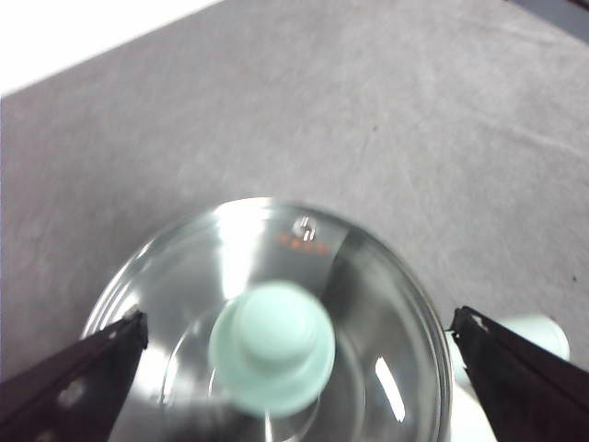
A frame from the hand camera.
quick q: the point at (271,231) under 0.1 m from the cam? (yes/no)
no
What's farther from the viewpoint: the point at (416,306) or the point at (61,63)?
point at (61,63)
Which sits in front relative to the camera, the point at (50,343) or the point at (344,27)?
point at (50,343)
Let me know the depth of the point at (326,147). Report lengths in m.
0.439
